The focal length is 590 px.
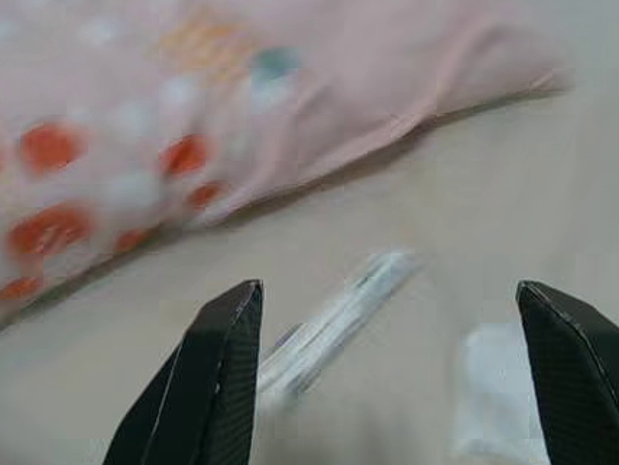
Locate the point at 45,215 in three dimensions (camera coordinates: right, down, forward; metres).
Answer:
(-0.144, -0.009, 0.329)

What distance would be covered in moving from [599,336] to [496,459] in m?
0.296

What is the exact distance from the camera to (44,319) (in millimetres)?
398

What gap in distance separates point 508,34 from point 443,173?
118mm

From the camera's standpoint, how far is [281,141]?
0.381 meters

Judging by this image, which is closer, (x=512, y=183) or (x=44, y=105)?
(x=44, y=105)

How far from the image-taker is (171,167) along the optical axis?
1.146ft

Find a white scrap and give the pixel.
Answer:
[504,397]

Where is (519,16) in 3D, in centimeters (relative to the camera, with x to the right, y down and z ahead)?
(16.8, -17.1, 45.2)

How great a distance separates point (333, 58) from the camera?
39.8cm

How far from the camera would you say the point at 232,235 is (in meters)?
0.435

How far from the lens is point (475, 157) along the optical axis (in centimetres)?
47.9

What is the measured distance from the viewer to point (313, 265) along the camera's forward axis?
0.420 m

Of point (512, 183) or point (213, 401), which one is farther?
point (512, 183)

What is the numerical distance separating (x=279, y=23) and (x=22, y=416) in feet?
0.974

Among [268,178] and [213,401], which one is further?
[268,178]

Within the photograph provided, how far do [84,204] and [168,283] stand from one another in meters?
0.098

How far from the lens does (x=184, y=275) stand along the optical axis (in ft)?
1.366

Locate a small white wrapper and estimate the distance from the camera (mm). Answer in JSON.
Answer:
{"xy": [331, 323], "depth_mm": 395}
